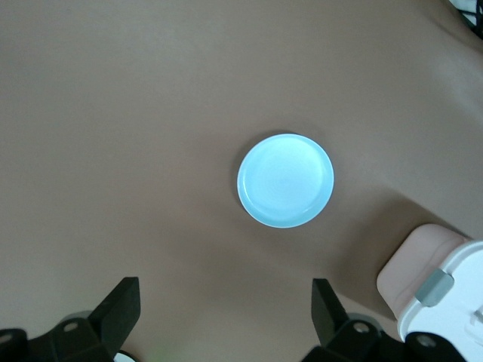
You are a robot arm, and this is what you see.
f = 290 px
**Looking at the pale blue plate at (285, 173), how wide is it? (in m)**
About 0.187 metres

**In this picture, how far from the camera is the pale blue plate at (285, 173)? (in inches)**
About 22.4 inches

